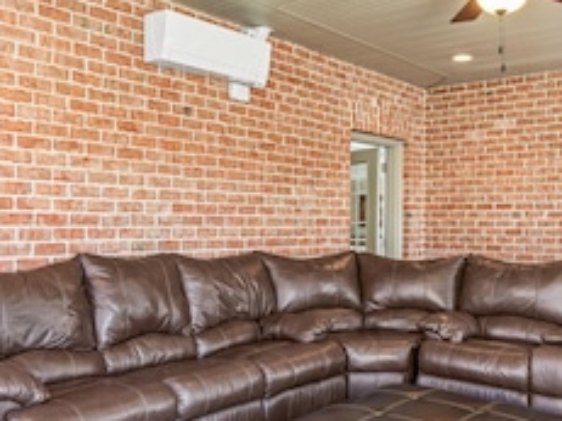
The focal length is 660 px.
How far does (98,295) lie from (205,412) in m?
0.87

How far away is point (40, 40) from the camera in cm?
375

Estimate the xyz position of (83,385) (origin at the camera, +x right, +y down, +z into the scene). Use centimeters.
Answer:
(-87, 79, 300)

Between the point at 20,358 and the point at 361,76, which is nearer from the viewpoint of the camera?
the point at 20,358

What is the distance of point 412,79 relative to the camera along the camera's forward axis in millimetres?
6309

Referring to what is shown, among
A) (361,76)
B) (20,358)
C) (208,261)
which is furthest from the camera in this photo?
(361,76)

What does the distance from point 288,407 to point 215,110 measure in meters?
2.18

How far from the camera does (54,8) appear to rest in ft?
12.5

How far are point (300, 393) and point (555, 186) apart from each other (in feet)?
10.9

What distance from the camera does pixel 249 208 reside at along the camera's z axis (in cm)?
505

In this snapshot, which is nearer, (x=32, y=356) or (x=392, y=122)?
(x=32, y=356)

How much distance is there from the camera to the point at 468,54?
17.7ft

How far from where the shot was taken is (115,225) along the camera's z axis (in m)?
4.11

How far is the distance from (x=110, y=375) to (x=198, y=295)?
87cm

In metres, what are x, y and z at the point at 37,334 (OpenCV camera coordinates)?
(-1.14, 0.60, 3.22)

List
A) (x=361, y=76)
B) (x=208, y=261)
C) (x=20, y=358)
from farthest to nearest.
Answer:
(x=361, y=76) → (x=208, y=261) → (x=20, y=358)

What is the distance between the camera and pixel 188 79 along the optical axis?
454 cm

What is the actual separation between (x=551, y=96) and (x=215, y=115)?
10.1 feet

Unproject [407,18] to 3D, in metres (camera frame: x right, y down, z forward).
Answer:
(0.88, -1.31, 4.51)

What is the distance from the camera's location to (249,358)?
11.6 feet

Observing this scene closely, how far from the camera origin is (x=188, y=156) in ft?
15.0

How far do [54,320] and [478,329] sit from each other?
8.83 feet

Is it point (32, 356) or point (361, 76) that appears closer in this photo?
point (32, 356)
